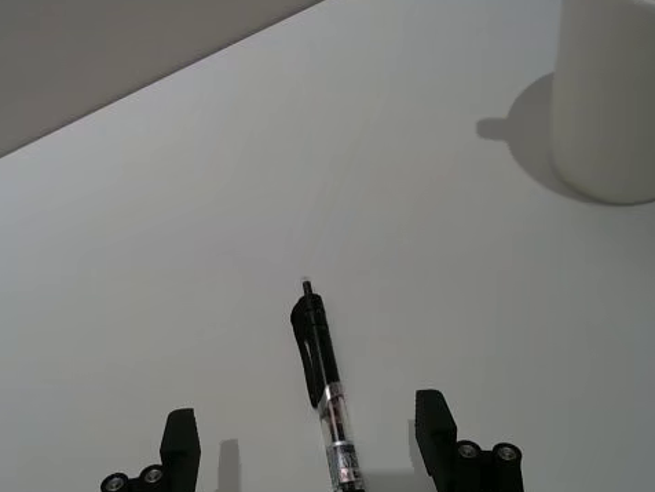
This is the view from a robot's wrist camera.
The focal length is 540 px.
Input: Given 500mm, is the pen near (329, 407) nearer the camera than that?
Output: yes
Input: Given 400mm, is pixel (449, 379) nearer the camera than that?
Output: yes
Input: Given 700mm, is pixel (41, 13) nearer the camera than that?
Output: yes
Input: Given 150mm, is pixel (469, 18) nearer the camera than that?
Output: no
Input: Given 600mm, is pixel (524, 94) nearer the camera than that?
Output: yes
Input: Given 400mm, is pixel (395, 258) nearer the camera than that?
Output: yes
